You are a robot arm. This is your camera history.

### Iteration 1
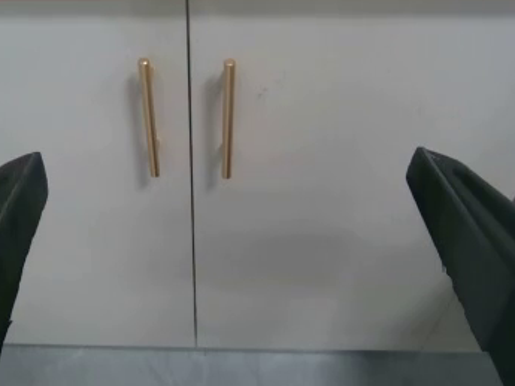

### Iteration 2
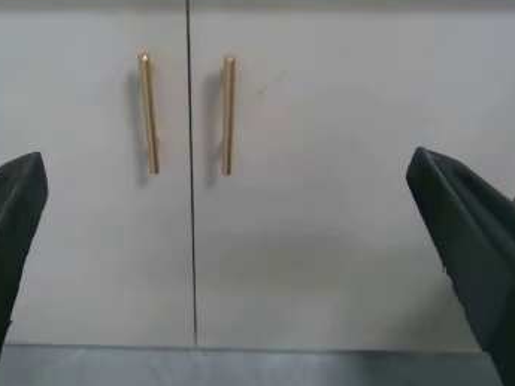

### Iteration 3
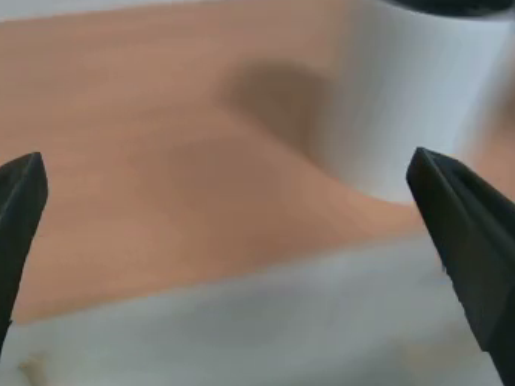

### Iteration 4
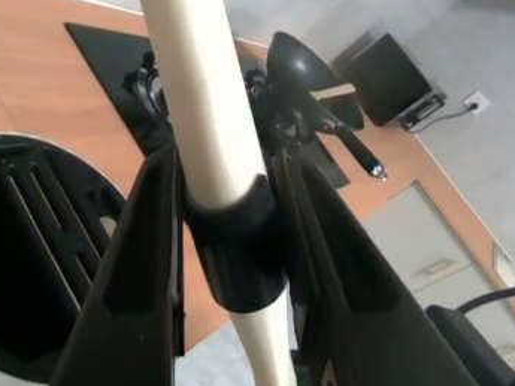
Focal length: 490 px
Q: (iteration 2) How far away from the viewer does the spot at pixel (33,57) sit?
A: Along the camera's viewing axis, the spot at pixel (33,57) is 47.0 centimeters out.
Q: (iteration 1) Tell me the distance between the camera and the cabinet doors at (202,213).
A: The range from the camera to the cabinet doors at (202,213) is 65.7 centimeters.
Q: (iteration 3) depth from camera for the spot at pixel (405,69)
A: The range from the camera to the spot at pixel (405,69) is 44.1 centimeters.
